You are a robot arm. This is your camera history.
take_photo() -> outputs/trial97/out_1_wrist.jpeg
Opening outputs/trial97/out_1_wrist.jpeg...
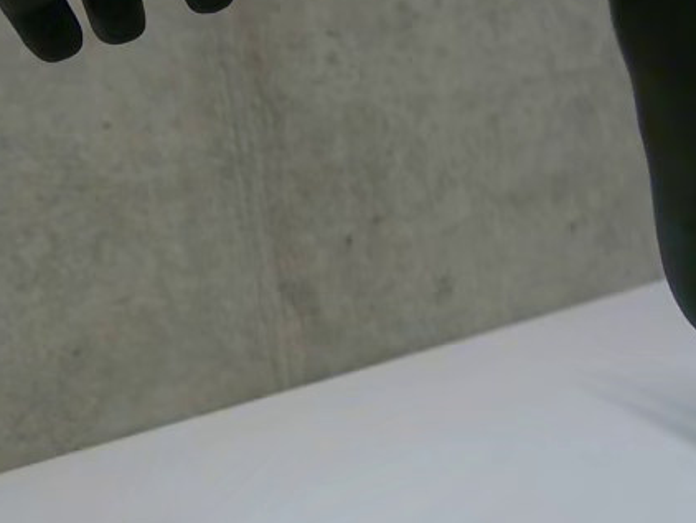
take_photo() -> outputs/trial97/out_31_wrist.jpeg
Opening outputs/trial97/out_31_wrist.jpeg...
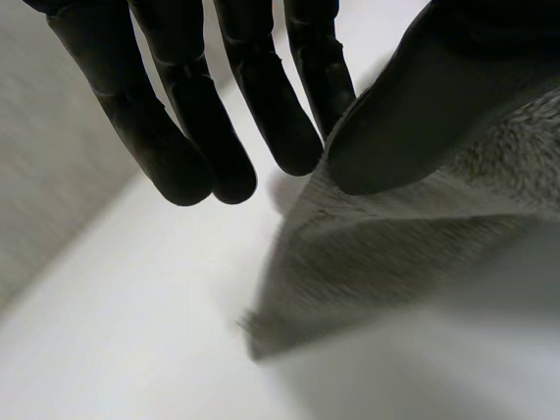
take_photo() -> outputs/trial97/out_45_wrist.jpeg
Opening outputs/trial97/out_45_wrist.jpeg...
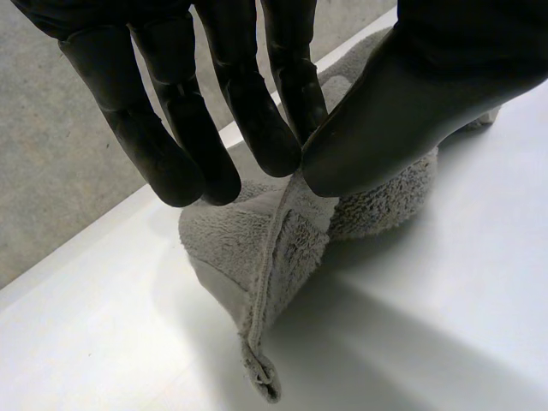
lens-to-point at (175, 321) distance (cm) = 23.1
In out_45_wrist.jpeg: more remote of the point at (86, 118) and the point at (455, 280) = point at (86, 118)
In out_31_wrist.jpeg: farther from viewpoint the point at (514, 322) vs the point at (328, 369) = point at (328, 369)
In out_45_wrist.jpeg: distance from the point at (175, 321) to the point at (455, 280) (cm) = 17.6
